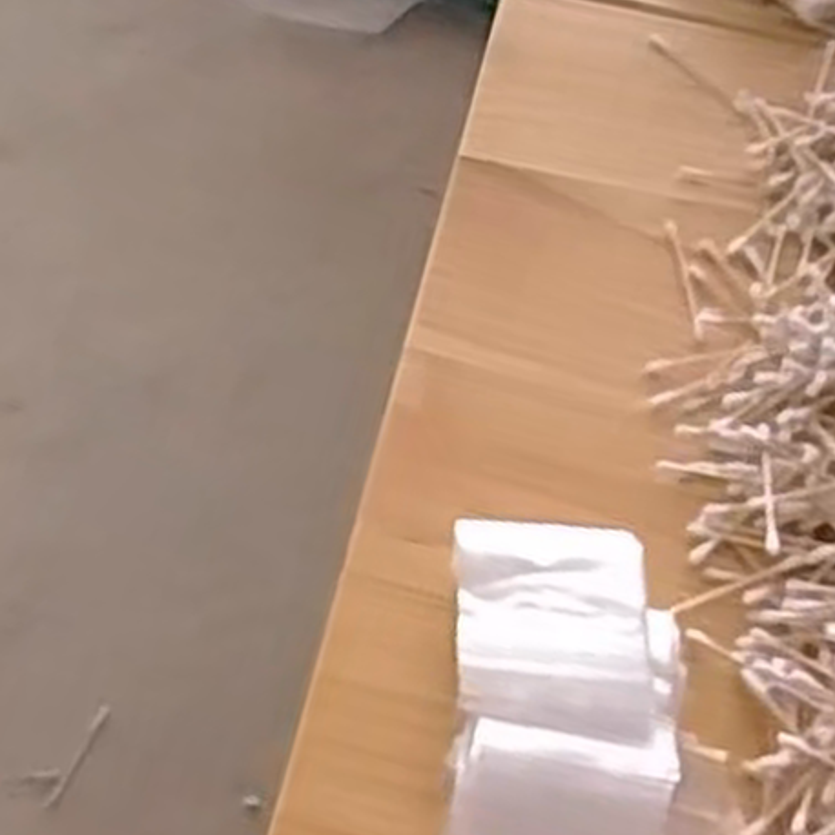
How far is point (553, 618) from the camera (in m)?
0.501
